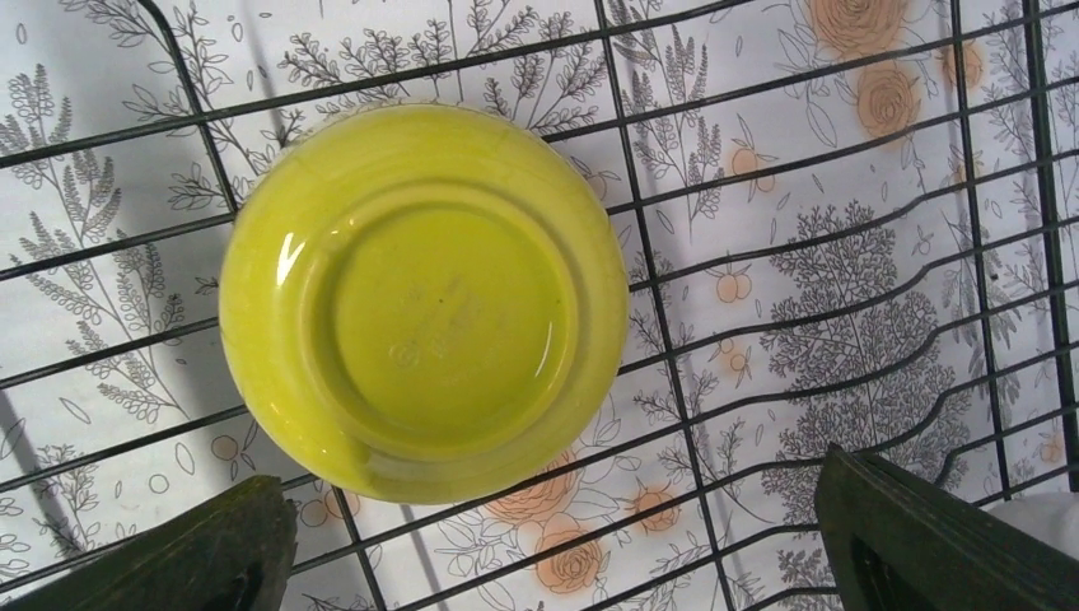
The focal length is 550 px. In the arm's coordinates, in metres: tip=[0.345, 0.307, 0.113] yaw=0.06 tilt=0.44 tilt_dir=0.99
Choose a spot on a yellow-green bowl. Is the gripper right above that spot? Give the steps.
Yellow-green bowl: at (425, 299)
Going straight down, the gripper lands at: (519, 448)
Gap right in the picture: about -0.020 m
Gap up in the picture: about 0.034 m
Picture right, in the arm's axes = (cos(yaw), sin(yaw)) = (cos(0.06), sin(0.06)) = (0.998, 0.060)
Picture up, in the arm's axes = (-sin(yaw), cos(yaw)) = (-0.060, 0.998)
Move = gap right * picture right + gap up * picture up = -0.020 * (0.998, 0.060) + 0.034 * (-0.060, 0.998) = (-0.022, 0.033) m
New position = tip + move = (0.345, 0.307) + (-0.022, 0.033) = (0.323, 0.340) m
Distance to move = sqrt((-0.022)^2 + 0.033^2) = 0.040 m
Lined up (within 0.02 m)? 0.040 >= 0.02, so no
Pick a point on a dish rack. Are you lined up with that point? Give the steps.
Dish rack: at (605, 35)
Going straight down, the gripper lands at: (519, 448)
Gap right in the picture: about 0.045 m
Gap up in the picture: about 0.121 m
Picture right, in the arm's axes = (cos(yaw), sin(yaw)) = (cos(0.06), sin(0.06)) = (0.998, 0.060)
Picture up, in the arm's axes = (-sin(yaw), cos(yaw)) = (-0.060, 0.998)
Move = gap right * picture right + gap up * picture up = 0.045 * (0.998, 0.060) + 0.121 * (-0.060, 0.998) = (0.038, 0.123) m
New position = tip + move = (0.345, 0.307) + (0.038, 0.123) = (0.383, 0.430) m
Distance to move = sqrt(0.038^2 + 0.123^2) = 0.129 m
Lined up (within 0.02 m)? 0.129 >= 0.02, so no
